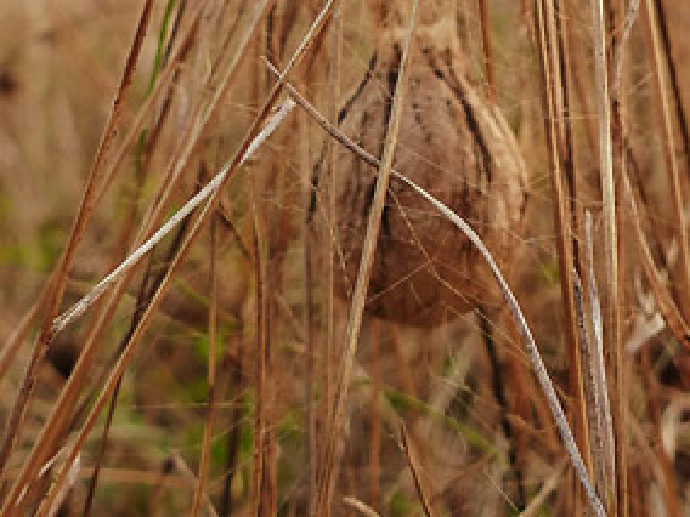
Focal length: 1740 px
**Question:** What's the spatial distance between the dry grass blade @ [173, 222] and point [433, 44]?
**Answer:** about 48 mm

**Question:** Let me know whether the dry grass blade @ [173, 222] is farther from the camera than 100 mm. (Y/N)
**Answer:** Y

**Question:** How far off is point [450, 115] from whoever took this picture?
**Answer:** about 191 mm

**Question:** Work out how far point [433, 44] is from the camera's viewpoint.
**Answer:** about 201 mm

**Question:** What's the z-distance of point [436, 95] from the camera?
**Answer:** about 193 mm

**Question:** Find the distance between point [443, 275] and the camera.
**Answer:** about 187 mm

